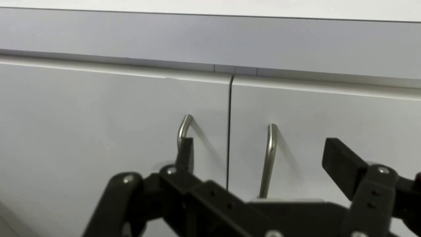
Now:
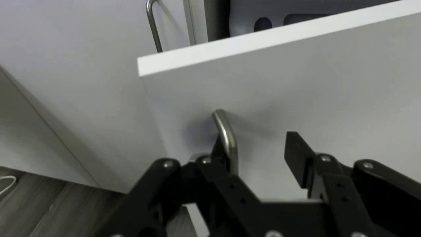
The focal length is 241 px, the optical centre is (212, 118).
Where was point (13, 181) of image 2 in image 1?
out of view
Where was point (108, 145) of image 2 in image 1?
out of view
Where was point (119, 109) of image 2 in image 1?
hidden
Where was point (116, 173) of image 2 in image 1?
out of view
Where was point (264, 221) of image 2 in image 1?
on the gripper
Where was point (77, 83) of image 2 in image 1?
[58, 189]
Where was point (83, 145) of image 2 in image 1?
out of view
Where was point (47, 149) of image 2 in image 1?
out of view
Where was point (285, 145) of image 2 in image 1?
on the gripper
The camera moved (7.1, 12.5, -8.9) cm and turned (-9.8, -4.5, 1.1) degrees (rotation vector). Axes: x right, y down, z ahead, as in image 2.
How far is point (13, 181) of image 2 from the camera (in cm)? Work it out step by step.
Match in image 1: out of view, so can't triangulate
Depth by eye ≈ 102.2 cm
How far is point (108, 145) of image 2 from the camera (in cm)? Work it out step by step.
Match in image 1: out of view, so can't triangulate
Depth by eye ≈ 69.4 cm
